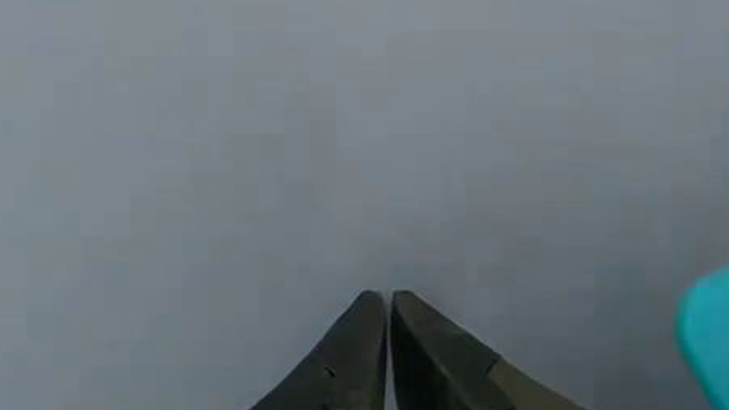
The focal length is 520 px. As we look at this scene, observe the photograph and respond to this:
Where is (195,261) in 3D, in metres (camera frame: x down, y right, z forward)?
(0.011, -0.033, 0.099)

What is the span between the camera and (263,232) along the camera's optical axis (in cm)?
10.0

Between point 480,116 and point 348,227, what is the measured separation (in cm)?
3.5

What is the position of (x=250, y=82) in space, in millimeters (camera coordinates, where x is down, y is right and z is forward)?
(-23, -22, 100)

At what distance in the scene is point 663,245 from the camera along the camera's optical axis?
11.3 centimetres

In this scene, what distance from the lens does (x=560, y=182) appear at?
0.11 metres

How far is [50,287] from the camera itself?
0.311 ft

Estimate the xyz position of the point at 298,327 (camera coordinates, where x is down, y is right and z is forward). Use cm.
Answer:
(2.4, -1.3, 10.2)

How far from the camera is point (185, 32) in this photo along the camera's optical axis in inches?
3.85

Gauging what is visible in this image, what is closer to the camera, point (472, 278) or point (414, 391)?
point (414, 391)

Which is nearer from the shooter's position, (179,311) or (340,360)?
(340,360)

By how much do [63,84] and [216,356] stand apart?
0.193 feet

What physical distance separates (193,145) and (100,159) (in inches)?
0.69

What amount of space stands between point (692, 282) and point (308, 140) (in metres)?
0.09

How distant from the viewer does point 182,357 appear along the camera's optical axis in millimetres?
98

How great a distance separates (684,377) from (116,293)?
0.12m

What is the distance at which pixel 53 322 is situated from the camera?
0.311ft

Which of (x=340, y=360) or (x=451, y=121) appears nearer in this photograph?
(x=340, y=360)

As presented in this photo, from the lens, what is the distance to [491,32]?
0.351 ft

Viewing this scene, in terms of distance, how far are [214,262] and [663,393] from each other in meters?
0.10

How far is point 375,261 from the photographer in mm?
104
